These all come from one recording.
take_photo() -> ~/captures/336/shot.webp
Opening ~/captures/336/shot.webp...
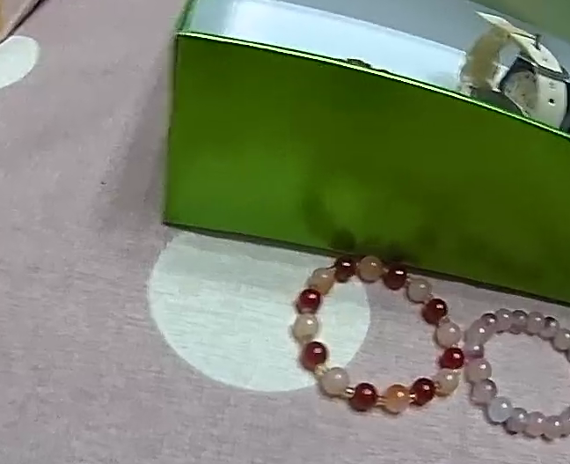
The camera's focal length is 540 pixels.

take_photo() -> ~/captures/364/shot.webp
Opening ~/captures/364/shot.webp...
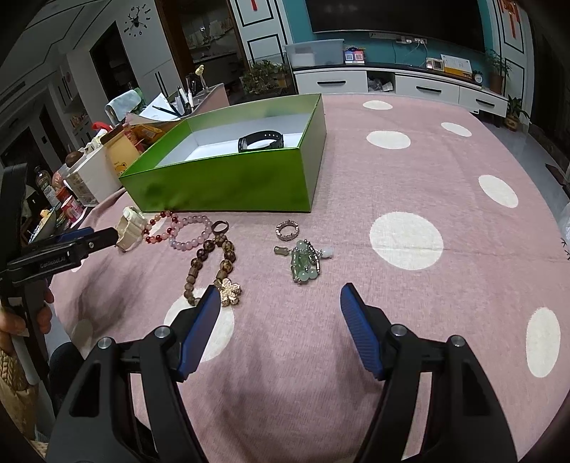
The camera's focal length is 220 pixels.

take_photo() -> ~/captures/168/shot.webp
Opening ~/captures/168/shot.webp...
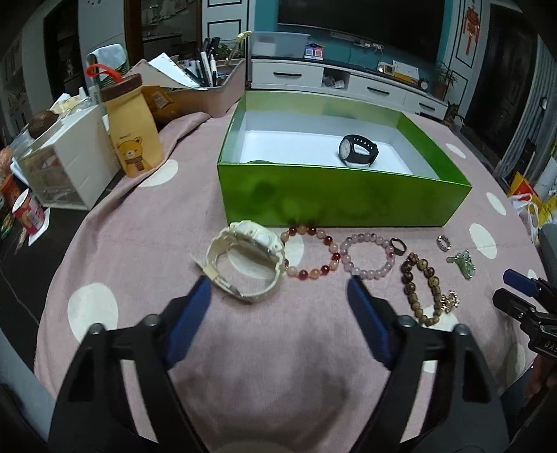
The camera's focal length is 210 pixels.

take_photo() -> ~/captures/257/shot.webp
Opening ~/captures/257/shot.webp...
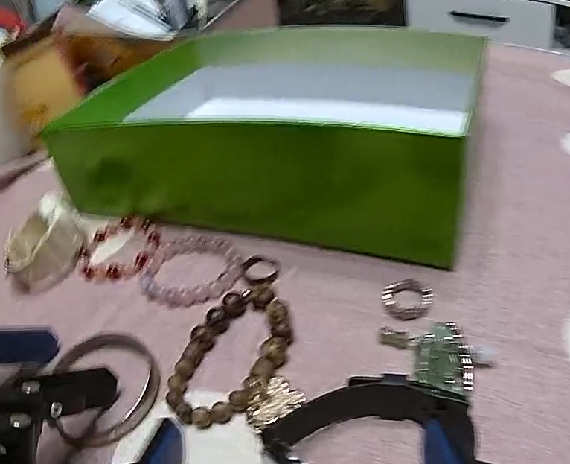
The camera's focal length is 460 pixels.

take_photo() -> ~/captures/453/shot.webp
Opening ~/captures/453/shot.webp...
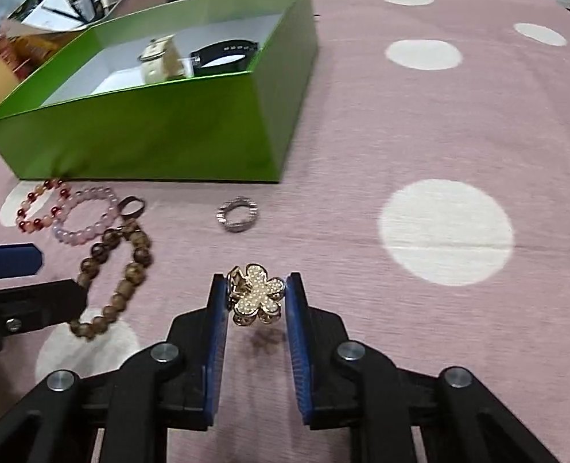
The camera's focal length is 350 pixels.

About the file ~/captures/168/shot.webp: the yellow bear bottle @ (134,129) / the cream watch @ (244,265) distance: 225 millimeters.
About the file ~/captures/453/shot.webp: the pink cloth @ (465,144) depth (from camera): 205 millimeters.
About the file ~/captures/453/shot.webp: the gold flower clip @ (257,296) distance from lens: 127 millimeters.
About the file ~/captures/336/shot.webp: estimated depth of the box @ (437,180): 163 millimeters.
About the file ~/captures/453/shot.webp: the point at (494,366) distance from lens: 123 millimeters.
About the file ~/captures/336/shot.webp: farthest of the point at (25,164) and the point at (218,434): The point at (25,164).
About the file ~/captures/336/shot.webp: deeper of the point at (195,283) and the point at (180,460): The point at (195,283).
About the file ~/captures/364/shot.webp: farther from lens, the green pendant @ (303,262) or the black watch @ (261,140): The black watch.
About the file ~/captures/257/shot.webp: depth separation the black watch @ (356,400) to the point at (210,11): 360 millimeters.
